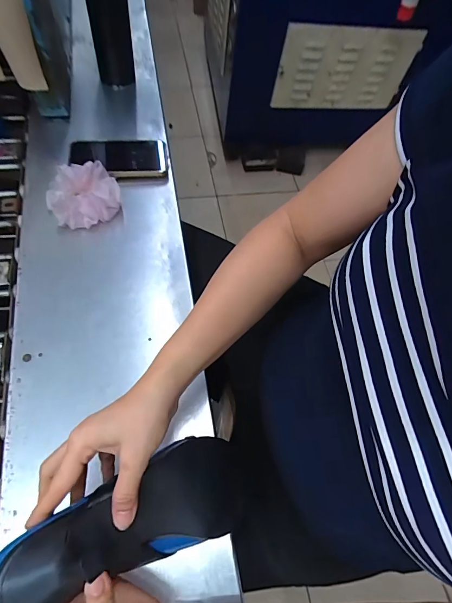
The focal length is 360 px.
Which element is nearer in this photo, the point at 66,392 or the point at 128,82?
the point at 66,392

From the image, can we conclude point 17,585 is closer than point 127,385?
Yes

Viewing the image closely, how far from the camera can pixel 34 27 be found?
1.719ft

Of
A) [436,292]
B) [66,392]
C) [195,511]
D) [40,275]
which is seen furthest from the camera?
[40,275]

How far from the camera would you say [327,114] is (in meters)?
1.676

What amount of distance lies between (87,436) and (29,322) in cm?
25.9

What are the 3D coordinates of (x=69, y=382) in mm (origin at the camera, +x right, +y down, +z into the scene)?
(-198, 103, 451)

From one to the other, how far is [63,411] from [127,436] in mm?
190

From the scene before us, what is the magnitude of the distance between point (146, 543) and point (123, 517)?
46 mm

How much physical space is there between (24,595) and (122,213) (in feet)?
1.613

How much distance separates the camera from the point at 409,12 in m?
1.325

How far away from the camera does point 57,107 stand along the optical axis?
25.06 inches

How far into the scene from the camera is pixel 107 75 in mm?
700

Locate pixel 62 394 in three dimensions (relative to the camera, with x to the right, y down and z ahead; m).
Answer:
(-0.203, 0.116, 0.442)

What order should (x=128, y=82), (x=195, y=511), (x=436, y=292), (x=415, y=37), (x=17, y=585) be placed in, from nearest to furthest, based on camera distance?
(x=436, y=292) < (x=17, y=585) < (x=195, y=511) < (x=128, y=82) < (x=415, y=37)

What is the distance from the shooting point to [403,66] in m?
1.574

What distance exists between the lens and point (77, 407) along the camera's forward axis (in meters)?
0.438

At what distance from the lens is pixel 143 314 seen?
1.676 ft

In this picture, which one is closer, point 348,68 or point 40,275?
point 40,275

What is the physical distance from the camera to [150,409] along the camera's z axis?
298mm

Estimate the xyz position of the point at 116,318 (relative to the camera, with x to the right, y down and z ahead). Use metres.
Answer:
(-0.156, 0.024, 0.508)

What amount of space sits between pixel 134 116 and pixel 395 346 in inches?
26.46

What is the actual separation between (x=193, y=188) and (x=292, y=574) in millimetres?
1480
